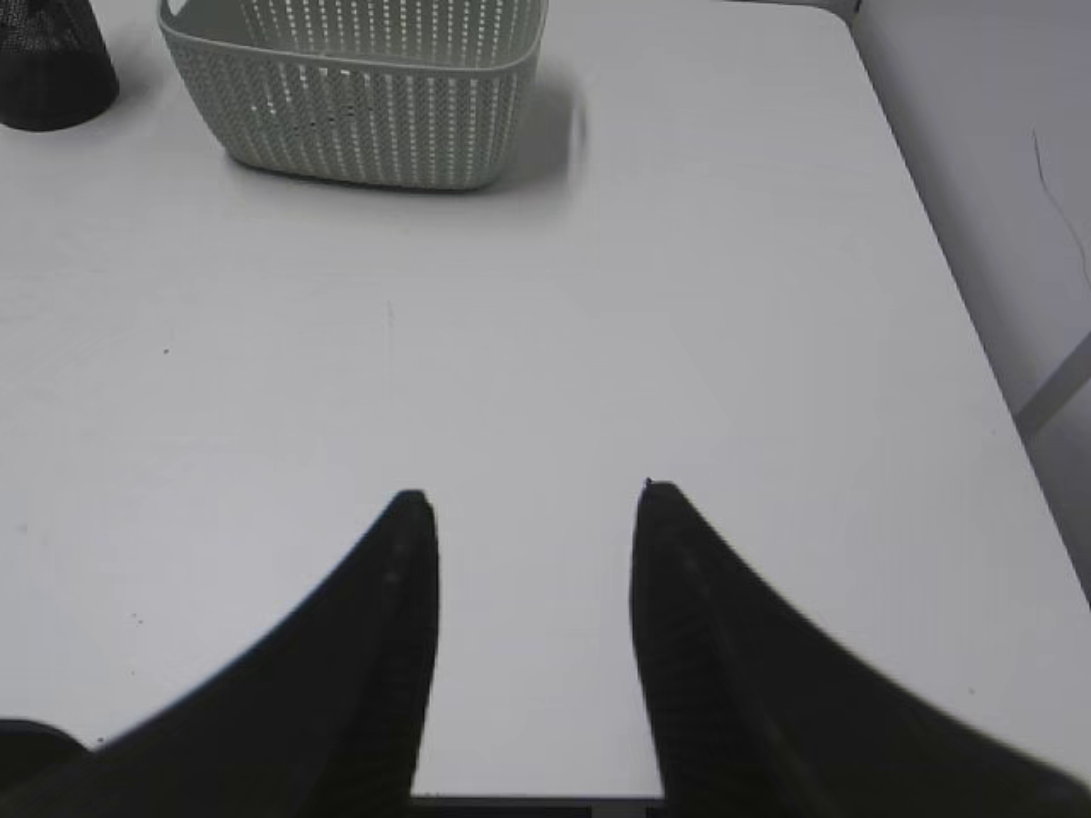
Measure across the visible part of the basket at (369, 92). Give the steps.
Actual size ≈ 18.4 cm
Edges: (191, 94), (527, 94)
Size in pixels = 527 − 191 = 336 px
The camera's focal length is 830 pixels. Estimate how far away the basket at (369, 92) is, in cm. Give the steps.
Distance = focal length × actual size / size in pixels = 830 × 18.4 / 336 = 45.5 cm
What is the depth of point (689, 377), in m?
0.426
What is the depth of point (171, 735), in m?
0.065
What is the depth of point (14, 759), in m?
0.306
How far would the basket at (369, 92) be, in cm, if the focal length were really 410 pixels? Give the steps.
Distance = focal length × actual size / size in pixels = 410 × 18.4 / 336 = 22.5 cm
